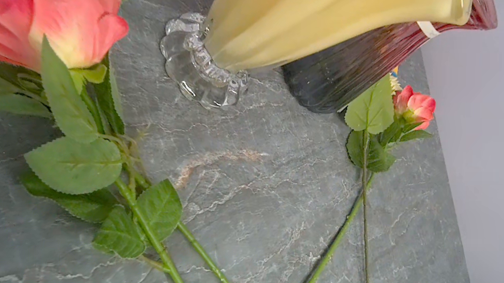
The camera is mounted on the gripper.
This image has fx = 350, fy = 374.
need width of the leaf near [75, 167]
I need it in inches. Around 1.2in
depth of the leaf near [75, 167]
I need it in inches. Around 8.3in
